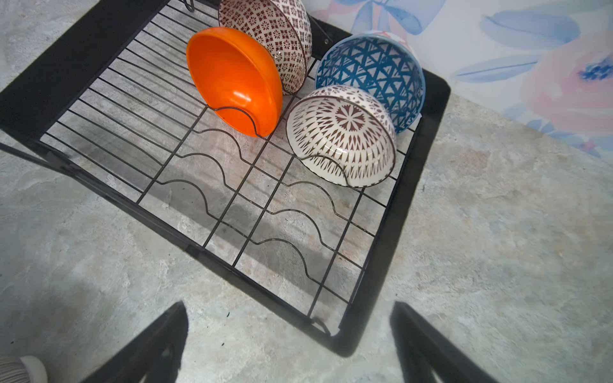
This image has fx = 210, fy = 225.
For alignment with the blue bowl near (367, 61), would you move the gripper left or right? Right.
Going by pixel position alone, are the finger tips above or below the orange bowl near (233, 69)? Below.
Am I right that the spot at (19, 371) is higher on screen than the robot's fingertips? No.
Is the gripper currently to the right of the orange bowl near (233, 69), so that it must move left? Yes.
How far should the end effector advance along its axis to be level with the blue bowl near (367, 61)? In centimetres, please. Around 22.7cm.
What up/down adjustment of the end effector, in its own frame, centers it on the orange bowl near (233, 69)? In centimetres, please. Up: 9.4cm.
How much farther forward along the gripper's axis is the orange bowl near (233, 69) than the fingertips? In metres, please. Around 0.211m.
